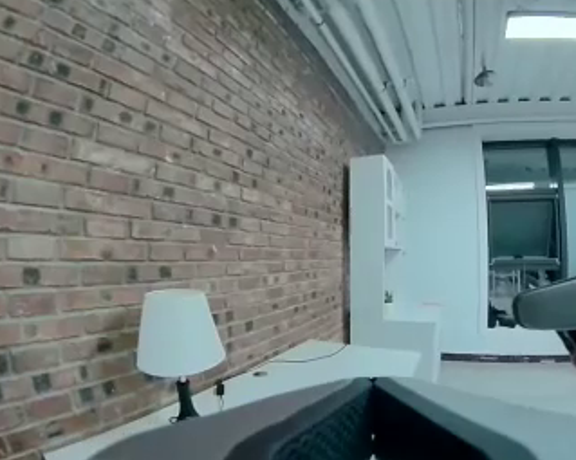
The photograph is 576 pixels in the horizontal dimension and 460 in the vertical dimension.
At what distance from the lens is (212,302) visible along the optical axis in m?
0.946

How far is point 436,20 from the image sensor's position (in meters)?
1.477

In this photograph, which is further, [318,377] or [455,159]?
[455,159]

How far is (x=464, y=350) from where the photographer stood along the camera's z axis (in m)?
2.219

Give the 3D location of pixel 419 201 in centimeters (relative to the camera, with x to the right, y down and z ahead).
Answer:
(136.8, -31.7, 262.4)

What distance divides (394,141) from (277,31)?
191.2cm

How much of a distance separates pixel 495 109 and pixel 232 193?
2.838m

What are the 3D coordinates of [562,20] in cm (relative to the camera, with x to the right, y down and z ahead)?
(139.2, -120.9, 78.7)

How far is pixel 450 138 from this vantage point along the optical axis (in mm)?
2525

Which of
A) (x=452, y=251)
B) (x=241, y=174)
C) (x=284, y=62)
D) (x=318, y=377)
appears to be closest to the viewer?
(x=318, y=377)

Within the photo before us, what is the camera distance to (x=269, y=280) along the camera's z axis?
47.75 inches

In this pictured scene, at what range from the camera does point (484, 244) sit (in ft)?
7.348

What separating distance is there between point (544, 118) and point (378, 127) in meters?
1.791

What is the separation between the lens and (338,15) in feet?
4.132

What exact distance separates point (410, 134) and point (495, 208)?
126.2 centimetres

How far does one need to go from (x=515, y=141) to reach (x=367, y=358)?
3042mm

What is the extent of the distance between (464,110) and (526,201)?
1.222 metres

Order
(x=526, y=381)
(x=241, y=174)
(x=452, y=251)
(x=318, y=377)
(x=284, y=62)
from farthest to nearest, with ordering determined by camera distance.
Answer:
(x=452, y=251) > (x=526, y=381) > (x=284, y=62) > (x=241, y=174) > (x=318, y=377)

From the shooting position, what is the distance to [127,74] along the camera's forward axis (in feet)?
2.289

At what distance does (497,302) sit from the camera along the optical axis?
90.36 inches

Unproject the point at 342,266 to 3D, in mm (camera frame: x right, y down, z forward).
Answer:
(368, 252, 1850)

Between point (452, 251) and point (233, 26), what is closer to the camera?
point (233, 26)

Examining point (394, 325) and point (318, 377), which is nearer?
point (318, 377)
